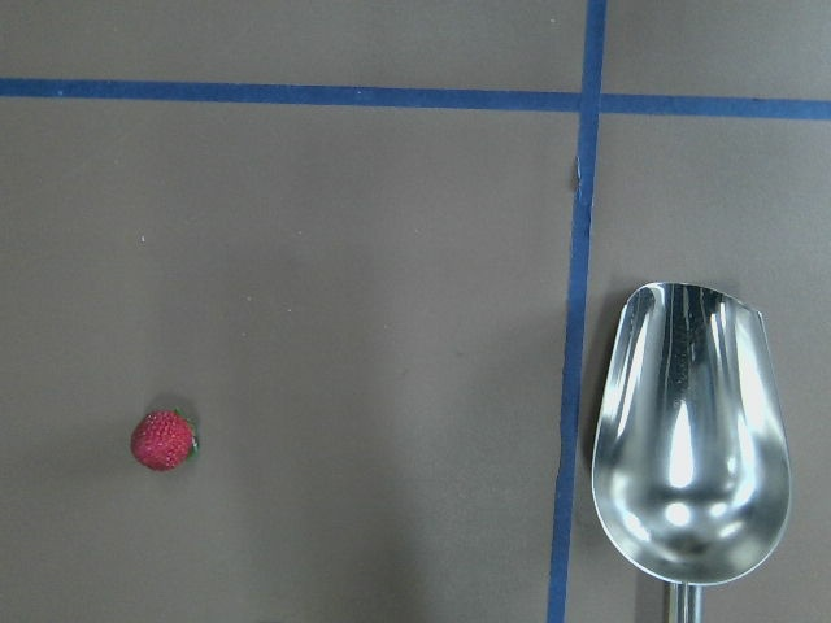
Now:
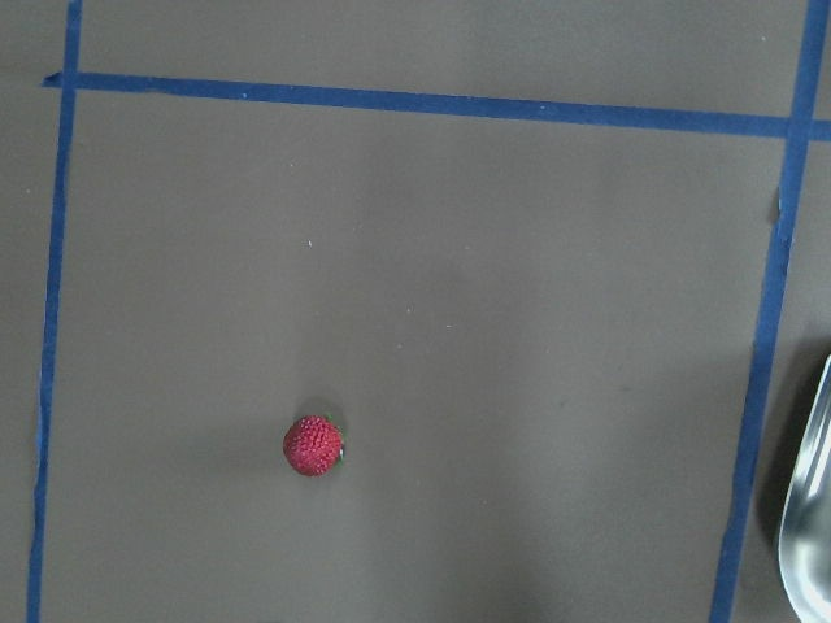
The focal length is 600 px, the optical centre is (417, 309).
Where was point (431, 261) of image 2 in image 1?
[267, 248]
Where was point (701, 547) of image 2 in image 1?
[539, 491]
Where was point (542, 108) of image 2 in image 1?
[359, 93]
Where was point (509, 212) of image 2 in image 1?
[337, 195]
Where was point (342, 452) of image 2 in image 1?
[195, 443]
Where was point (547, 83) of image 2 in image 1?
[361, 69]
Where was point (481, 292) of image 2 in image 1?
[318, 274]
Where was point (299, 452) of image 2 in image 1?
[144, 447]
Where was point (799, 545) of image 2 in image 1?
[615, 477]
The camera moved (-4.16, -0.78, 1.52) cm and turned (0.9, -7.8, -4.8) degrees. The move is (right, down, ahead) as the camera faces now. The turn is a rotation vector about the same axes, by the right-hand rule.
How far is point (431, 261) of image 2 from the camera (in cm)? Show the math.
Same point in image 1: (267, 248)
Lens distortion: small
Corrected for the turn = (267, 248) rotated by (-0.9, 7.8, 4.8) degrees = (357, 250)
Parallax in x = 357 - 431 = -74 px
Pixels from centre = 357 - 417 = -60 px
Depth = (focal length × move right - pixels from centre × move ahead) / parallax = (600 × (-4.16) - (-60) × 1.52) / (-74) = (-2496 - (-91.2)) / (-74) = -2404.8 / (-74) = 32.5 cm
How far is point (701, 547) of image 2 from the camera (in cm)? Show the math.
Same point in image 1: (539, 491)
Lens distortion: small
Corrected for the turn = (539, 491) rotated by (-0.9, 7.8, 4.8) degrees = (611, 522)
Parallax in x = 611 - 701 = -90 px
Pixels from centre = 611 - 417 = 194 px
Depth = (focal length × move right - pixels from centre × move ahead) / parallax = (600 × (-4.16) - 194 × 1.52) / (-90) = (-2496 - 294.88) / (-90) = -2790.88 / (-90) = 31.0 cm
